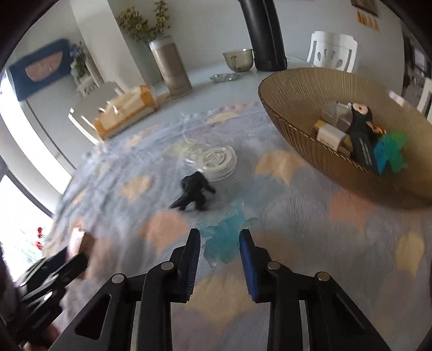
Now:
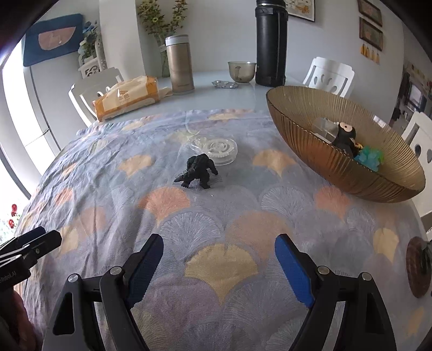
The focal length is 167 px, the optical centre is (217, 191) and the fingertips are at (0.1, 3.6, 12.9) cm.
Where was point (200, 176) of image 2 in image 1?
[195, 199]
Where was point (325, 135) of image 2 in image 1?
[335, 125]
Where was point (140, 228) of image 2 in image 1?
[142, 259]
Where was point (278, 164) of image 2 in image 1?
[284, 169]
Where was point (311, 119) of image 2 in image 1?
[320, 105]
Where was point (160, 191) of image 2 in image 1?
[158, 218]
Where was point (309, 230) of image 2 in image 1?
[320, 252]
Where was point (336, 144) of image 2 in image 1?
[351, 133]
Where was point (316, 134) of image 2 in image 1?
[324, 127]
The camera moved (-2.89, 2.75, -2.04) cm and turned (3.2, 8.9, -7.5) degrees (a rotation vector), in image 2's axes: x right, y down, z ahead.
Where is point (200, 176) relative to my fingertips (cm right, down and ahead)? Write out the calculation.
Same point in image 1: (195, 199)
Lens distortion: small
Without the rotation = (195, 199) rotated by (-3.2, -8.9, 7.5) degrees = (166, 204)
Disparity in x = 166 − 200 = -34 px
Pixels from centre = 166 − 217 = -51 px
Depth = (focal length × move right − pixels from centre × move ahead) / disparity = (167 × (-2.89) − (-51) × (-2.04)) / (-34) = (-482.63 − 104.04) / (-34) = -586.67 / (-34) = 17.3 cm
Right of the camera = (x − centre x) × depth / focal length = (200 − 217) × 17.3 / 167 = -1.8 cm
Down from the camera = (y − centre y) × depth / focal length = (176 − 191) × 17.3 / 167 = -1.6 cm
From the fingertips = (right, down, depth) − fingertips = (-1.8, -1.6, 17.3) − (0.1, 3.6, 12.9) = (-1.9, -5.2, 4.4) cm
Between the fingers? no
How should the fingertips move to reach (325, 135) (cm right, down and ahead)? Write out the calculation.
Same point in image 1: (335, 125)
Lens distortion: too large to triangulate
Estimated depth ≈ 21.0 cm
Right of the camera ≈ 16.8 cm
Down from the camera ≈ -8.7 cm
From the fingertips = (right, down, depth) − fingertips = (16.8, -8.7, 21.0) − (0.1, 3.6, 12.9) = (16.7, -12.3, 8.1) cm
Between the fingers? no
